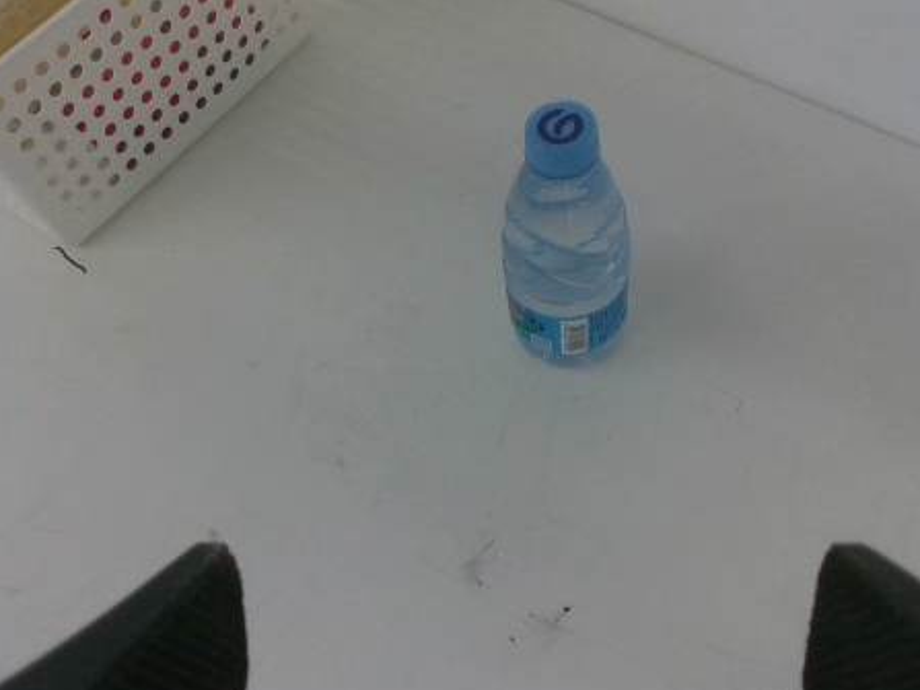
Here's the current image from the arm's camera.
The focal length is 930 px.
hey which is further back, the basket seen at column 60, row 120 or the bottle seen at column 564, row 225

The basket.

